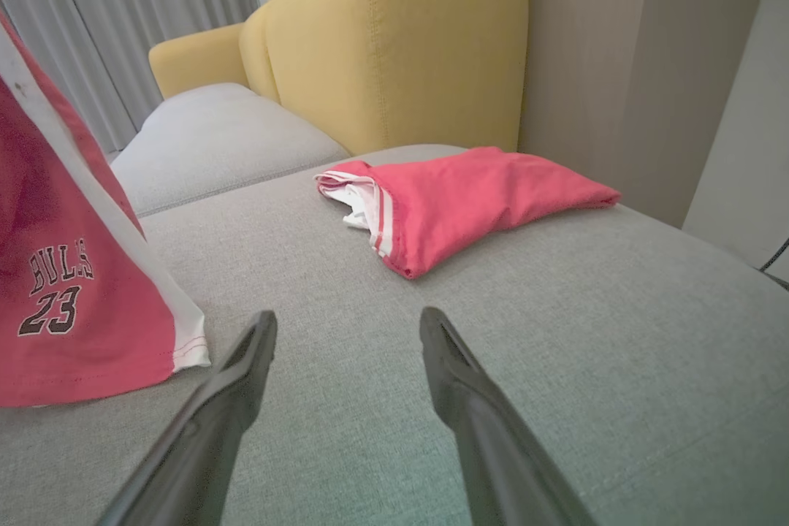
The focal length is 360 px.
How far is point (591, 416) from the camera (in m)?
0.167
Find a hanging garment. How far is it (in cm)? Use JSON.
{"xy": [22, 277], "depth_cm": 21.6}
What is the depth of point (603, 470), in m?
0.149
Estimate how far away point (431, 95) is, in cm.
60.5
